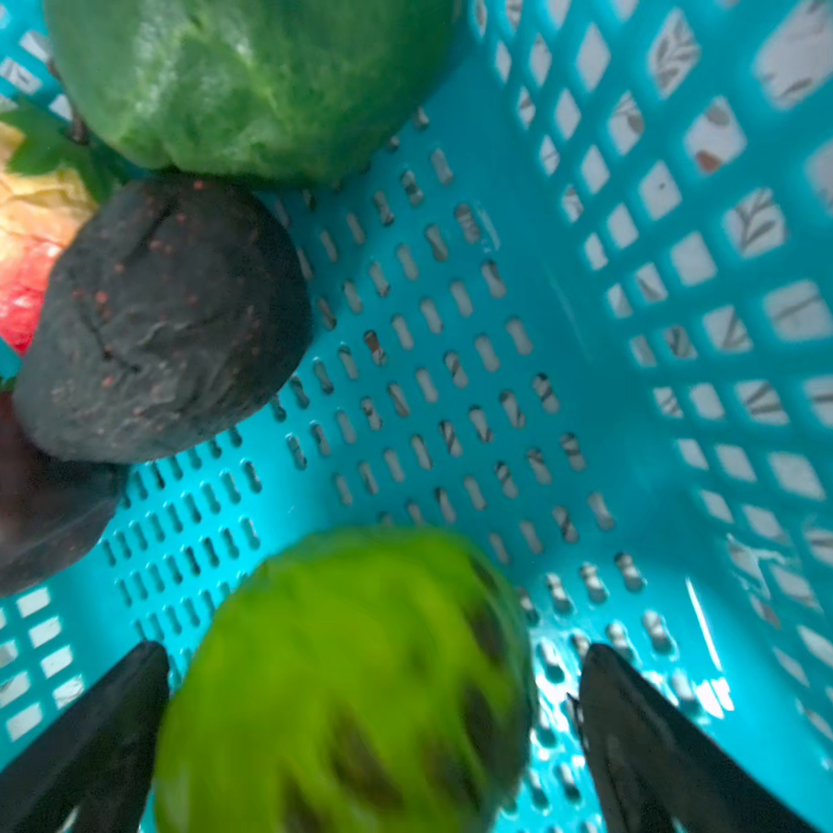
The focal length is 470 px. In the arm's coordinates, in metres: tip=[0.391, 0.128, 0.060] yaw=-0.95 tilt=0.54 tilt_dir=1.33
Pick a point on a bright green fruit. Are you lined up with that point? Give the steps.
Bright green fruit: pixel (348, 686)
Going straight down, the gripper lands at: (370, 671)
Error right in the picture: about 0.004 m
Error up in the picture: about 0.011 m (as if seen from straight overhead; perspective puts the point's pixel below the landing spot)
Picture right, in the arm's axes = (cos(yaw), sin(yaw)) = (cos(-0.95), sin(-0.95)) = (0.582, -0.813)
Picture up, in the arm's axes = (-sin(yaw), cos(yaw)) = (0.813, 0.582)
Move = error right * picture right + error up * picture up = 0.004 * (0.582, -0.813) + 0.011 * (0.813, 0.582) = (0.011, 0.003) m
Goal = tip + move = (0.391, 0.128) + (0.011, 0.003) = (0.402, 0.131) m
Length of the move = sqrt(0.011^2 + 0.003^2) = 0.011 m
Lined up (within 0.02 m)? 0.011 < 0.02, so yes
